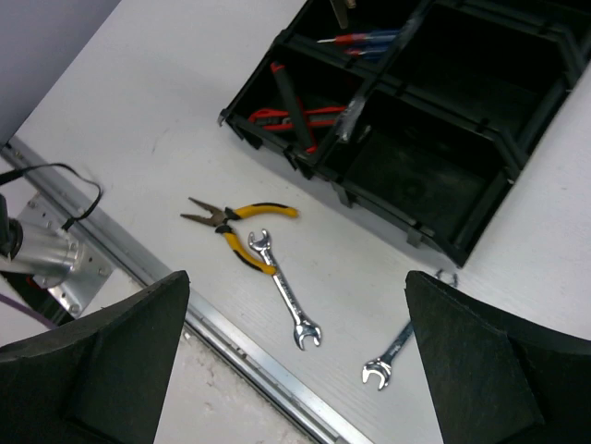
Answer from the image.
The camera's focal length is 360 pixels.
Where along the depth axis is the spot at column 512, row 326, counting from the camera?
(A) 13.8cm (B) 8.6cm (C) 5.3cm
Answer: B
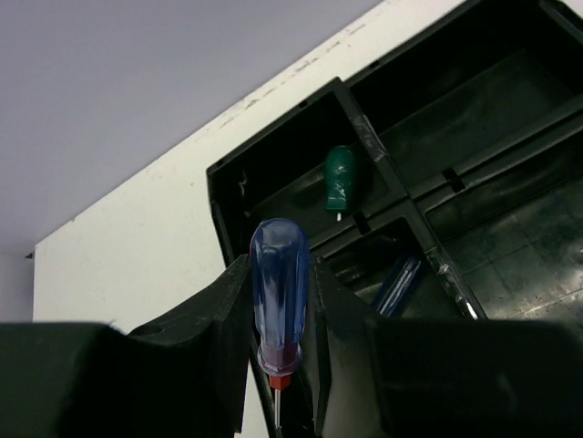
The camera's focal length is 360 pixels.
Where along the depth axis is the spot at column 544, row 225, counting from the camera?
(A) 24.9cm (B) 11.7cm (C) 5.5cm
Answer: A
